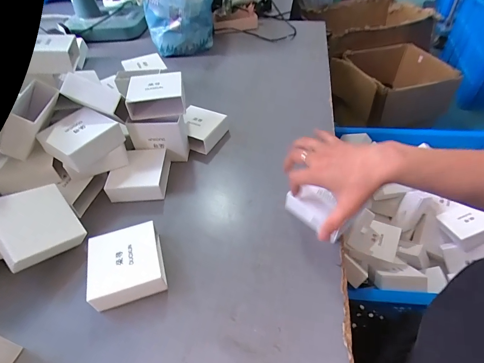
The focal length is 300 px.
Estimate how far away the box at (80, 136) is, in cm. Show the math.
Endpoints: (55, 158), (113, 119)
Real span ≈ 11.2 cm
Apparent span = √((113 - 55)² + (158 - 119)²) = 70 px
Depth = focal length · real span / apparent span = 300 · 11.2 / 70 = 48.0 cm
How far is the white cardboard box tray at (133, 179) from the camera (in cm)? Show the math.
Endpoints: (108, 175), (168, 175)
Real span ≈ 10.7 cm
Apparent span = 168 - 108 = 60 px
Depth = focal length · real span / apparent span = 300 · 10.7 / 60 = 53.5 cm
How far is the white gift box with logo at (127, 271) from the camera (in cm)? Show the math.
Endpoints: (86, 277), (162, 255)
Real span ≈ 10.7 cm
Apparent span = √((162 - 86)² + (277 - 255)²) = 79 px
Depth = focal length · real span / apparent span = 300 · 10.7 / 79 = 40.6 cm
